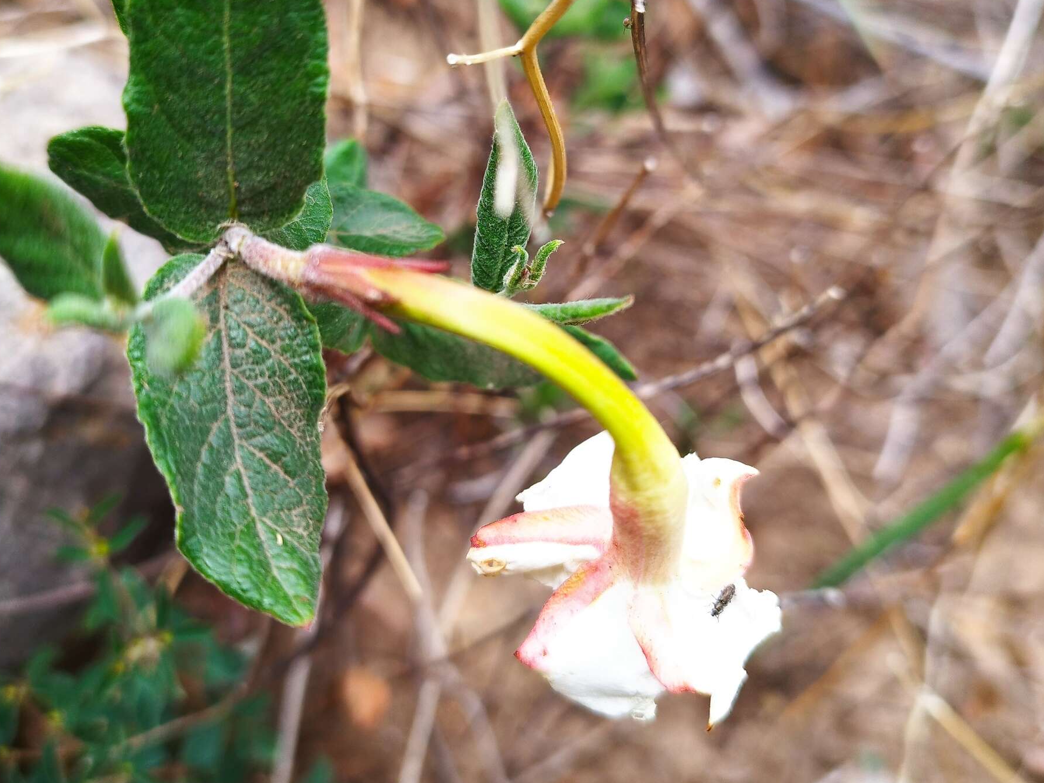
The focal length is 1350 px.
How big is the tubular flower located at (589, 508) along its longest side?

Tip to tip, the tubular flower located at (589, 508) measures about 79 millimeters.

Any idea how far the narrow green leaflet located at (225, 55) is from the white petal located at (532, 560)?

The distance separating the narrow green leaflet located at (225, 55) and the white petal located at (532, 560) is roughly 70 millimeters.

What depth does the camera see the narrow green leaflet located at (225, 55) at?

Along the camera's viewing axis, the narrow green leaflet located at (225, 55) is 157 millimeters out.

